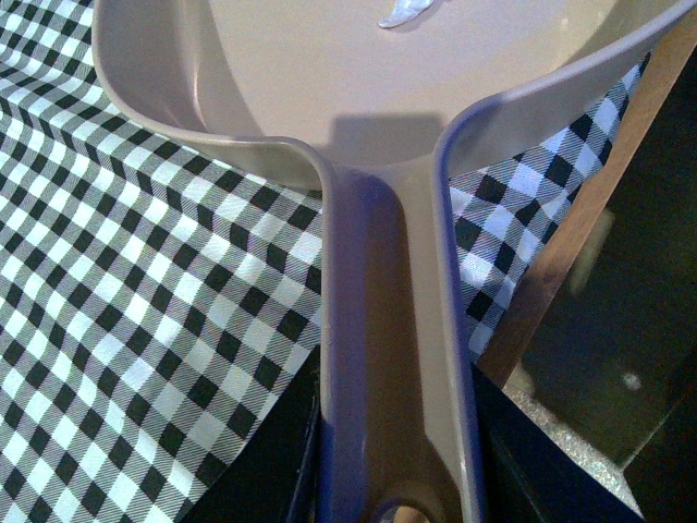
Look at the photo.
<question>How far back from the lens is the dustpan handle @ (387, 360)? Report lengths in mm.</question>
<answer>94</answer>
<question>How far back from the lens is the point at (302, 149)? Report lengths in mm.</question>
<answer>103</answer>
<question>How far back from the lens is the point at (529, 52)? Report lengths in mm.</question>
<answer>165</answer>
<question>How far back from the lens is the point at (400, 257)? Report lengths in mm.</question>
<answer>104</answer>
